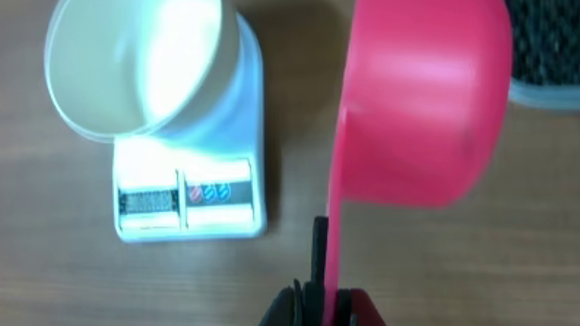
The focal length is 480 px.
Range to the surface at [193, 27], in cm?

42.3 cm.

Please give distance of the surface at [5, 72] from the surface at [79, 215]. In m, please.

0.220 m.

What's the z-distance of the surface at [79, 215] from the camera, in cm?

50.1 cm.

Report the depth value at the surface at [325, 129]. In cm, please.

40.8 cm.

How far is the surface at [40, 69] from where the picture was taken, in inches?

22.0 in.

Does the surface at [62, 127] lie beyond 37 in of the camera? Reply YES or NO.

NO.

